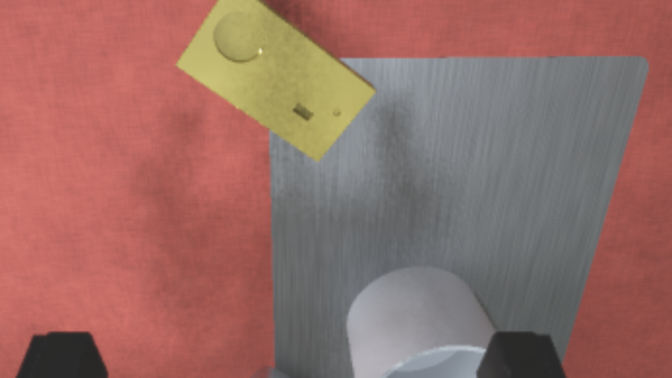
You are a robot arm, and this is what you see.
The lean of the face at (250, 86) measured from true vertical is 90°.
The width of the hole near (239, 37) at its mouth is 2.9 cm.
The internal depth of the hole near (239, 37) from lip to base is 0.7 cm.
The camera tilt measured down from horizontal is 62°.
